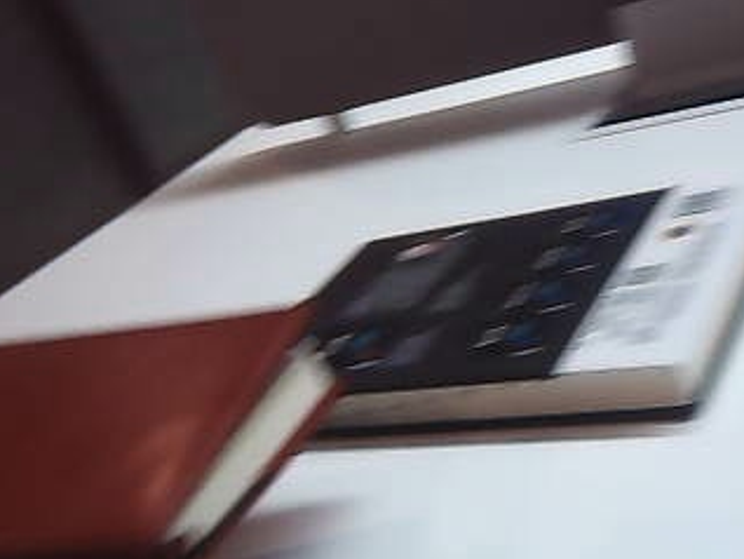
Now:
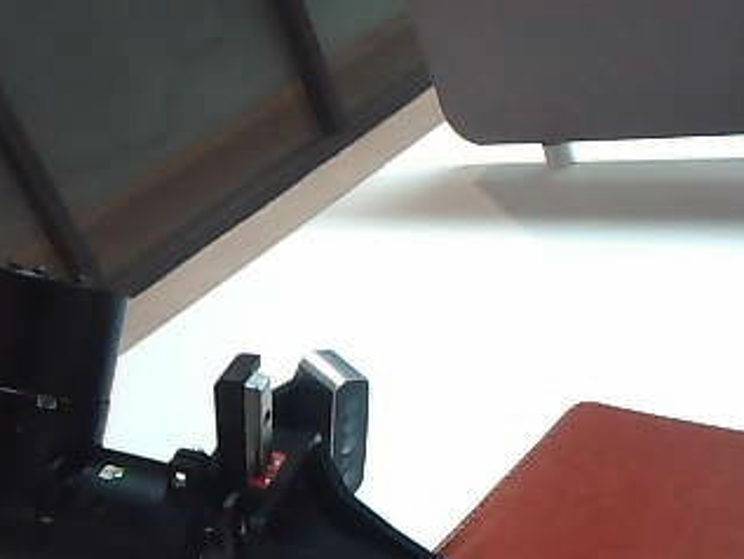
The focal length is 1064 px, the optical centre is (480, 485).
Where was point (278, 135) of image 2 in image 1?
hidden
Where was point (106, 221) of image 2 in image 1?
out of view
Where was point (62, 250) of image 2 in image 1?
out of view
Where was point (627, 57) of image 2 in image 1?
[375, 22]
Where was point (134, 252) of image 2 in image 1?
out of view
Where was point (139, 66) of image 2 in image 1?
out of view
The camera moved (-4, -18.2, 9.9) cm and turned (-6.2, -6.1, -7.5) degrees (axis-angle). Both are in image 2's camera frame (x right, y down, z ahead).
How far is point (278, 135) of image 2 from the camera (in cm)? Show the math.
Same point in image 1: hidden, so can't triangulate
Depth by eye ≈ 345.1 cm
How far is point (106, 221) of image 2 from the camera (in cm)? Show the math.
Same point in image 1: out of view, so can't triangulate
Depth by eye ≈ 311.0 cm
